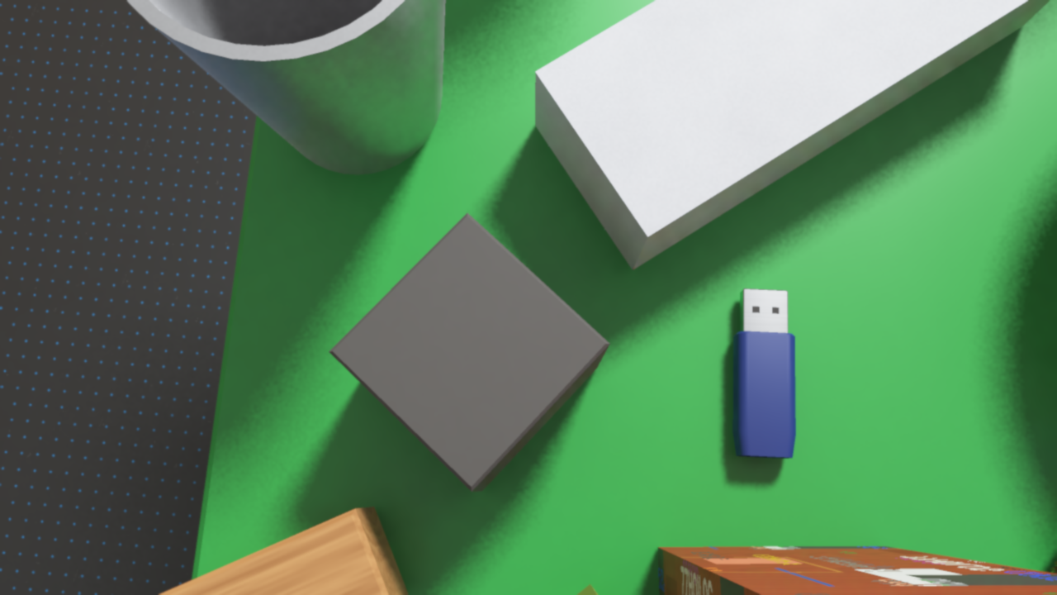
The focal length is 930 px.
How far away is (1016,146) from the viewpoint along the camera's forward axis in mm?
266

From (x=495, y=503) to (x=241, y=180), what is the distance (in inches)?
35.85

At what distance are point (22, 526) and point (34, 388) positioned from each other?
14.8 centimetres

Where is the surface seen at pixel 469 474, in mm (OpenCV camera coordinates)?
(-13, 39, 204)

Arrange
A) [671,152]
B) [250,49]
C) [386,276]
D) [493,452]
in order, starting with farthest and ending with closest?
1. [386,276]
2. [671,152]
3. [493,452]
4. [250,49]

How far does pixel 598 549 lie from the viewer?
24.4 cm

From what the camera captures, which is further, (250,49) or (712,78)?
(712,78)

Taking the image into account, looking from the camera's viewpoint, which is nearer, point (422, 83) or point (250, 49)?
point (250, 49)

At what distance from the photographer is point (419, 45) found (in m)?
0.202

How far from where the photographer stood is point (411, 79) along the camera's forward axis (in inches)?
8.41

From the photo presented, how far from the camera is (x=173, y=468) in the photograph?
101.0cm

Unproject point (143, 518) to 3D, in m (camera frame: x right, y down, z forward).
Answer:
(-0.414, 0.237, 1.000)

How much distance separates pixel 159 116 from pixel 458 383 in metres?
1.006

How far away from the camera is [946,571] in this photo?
6.64 inches

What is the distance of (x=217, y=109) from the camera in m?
1.094

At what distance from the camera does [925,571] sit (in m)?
0.169

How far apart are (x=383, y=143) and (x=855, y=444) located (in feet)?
0.486
